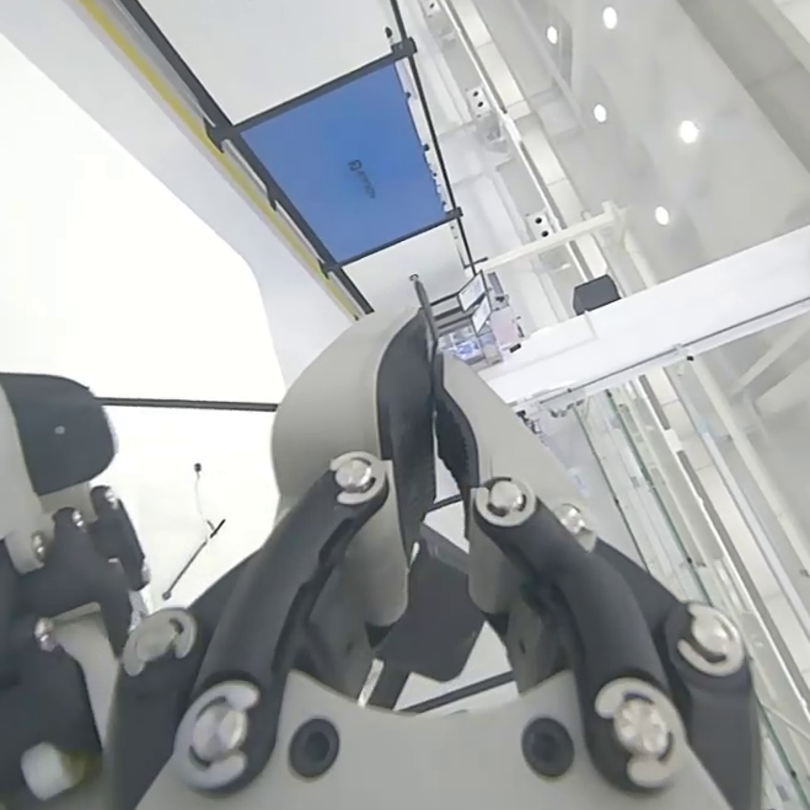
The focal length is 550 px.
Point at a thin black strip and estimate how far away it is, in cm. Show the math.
Location: (405, 48)
Opposite edges: (240, 131), (414, 44)
Size in pixels = √((414 − 240)² + (131 − 44)²) = 195 px
Physical size ≈ 86.3 cm
Depth = focal length × physical size ÷ size in pixels = 550 × 86.3 ÷ 195 = 243.4 cm
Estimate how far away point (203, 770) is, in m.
0.060
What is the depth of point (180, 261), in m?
0.585
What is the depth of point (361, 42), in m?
2.278
